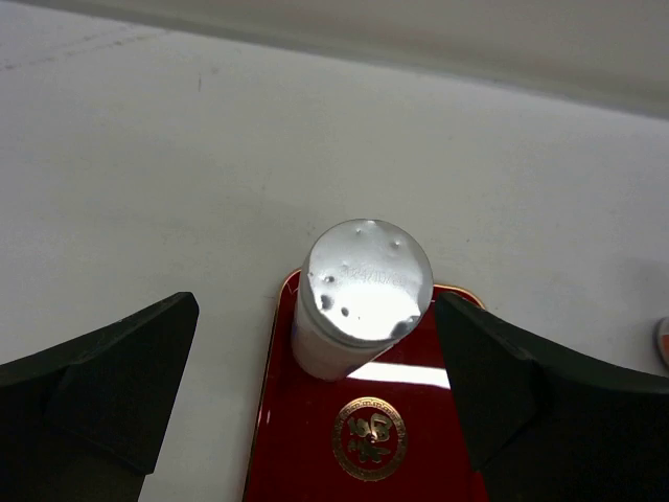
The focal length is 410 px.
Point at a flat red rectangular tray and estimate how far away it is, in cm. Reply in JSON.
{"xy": [304, 460], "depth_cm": 27.9}
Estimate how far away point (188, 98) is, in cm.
38.8
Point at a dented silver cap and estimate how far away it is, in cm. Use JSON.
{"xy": [368, 280], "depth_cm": 17.5}
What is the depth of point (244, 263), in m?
0.331
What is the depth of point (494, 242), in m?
0.368
